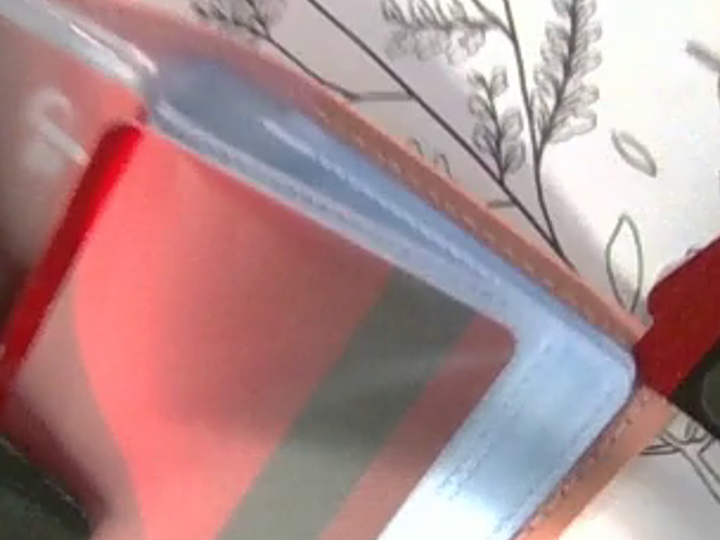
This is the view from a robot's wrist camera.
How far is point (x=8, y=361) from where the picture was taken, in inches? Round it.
5
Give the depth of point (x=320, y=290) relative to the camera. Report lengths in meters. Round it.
0.12
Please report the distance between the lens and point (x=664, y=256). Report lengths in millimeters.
126
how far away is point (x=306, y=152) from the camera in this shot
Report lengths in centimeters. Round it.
12
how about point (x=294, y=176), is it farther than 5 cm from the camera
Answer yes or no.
yes
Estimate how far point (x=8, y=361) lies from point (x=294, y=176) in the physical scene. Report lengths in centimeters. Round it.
4
